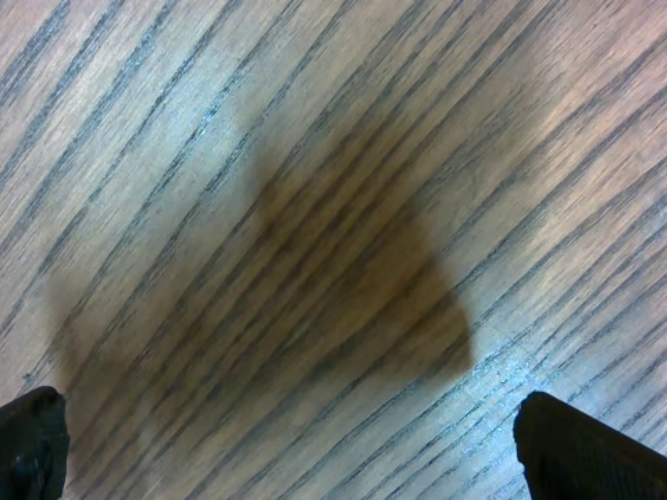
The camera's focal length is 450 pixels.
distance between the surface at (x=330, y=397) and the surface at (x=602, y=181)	8 cm
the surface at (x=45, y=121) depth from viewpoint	10 cm
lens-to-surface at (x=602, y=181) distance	11 cm
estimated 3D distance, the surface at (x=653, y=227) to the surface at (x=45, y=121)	14 cm
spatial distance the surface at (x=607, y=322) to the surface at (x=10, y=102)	15 cm
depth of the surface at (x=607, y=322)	11 cm
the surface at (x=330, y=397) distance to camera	11 cm
